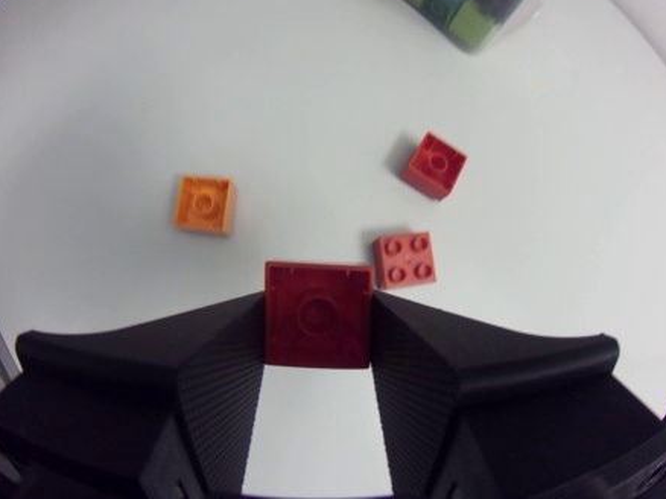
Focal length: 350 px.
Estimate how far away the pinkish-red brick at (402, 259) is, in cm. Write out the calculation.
Actual size ≈ 3.1 cm
Opposite edges: (401, 233), (405, 286)
Size in pixels = √((405 − 401)² + (286 − 233)²) = 53 px
Distance = focal length × actual size ÷ size in pixels = 350 × 3.1 ÷ 53 = 20.5 cm
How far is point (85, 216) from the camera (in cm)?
20.8
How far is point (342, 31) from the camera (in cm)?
26.1
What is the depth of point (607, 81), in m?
0.28
